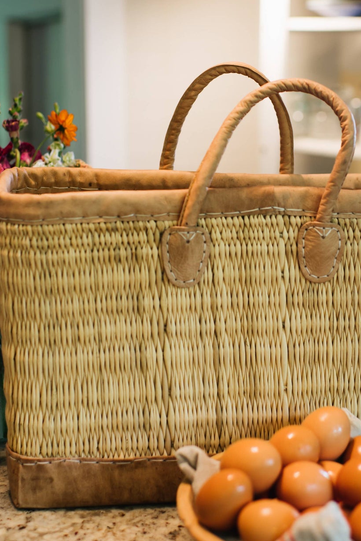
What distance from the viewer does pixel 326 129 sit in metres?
2.46

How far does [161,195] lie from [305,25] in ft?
6.10

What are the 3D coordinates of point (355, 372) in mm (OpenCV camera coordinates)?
(170, 99, 784)

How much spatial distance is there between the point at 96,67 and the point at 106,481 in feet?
6.08

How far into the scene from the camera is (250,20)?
107 inches

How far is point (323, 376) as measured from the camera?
782mm

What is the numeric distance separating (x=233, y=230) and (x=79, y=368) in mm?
192

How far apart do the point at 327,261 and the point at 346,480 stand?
20cm

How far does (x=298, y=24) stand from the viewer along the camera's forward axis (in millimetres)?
2409

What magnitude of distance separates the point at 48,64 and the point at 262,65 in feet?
4.35

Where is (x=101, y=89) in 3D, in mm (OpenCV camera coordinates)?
(-247, -559, 2458)

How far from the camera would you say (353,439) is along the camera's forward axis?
2.44ft

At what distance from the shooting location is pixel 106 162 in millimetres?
2516

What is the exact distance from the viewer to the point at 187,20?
259 cm

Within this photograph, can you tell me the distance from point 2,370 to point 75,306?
0.72 feet

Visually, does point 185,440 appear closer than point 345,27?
Yes

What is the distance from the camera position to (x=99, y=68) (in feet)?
8.01

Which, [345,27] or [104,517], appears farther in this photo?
[345,27]

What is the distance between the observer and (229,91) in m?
2.64

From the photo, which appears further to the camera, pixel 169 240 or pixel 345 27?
pixel 345 27

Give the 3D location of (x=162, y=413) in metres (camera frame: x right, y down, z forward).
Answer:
(-0.02, 0.13, 0.77)
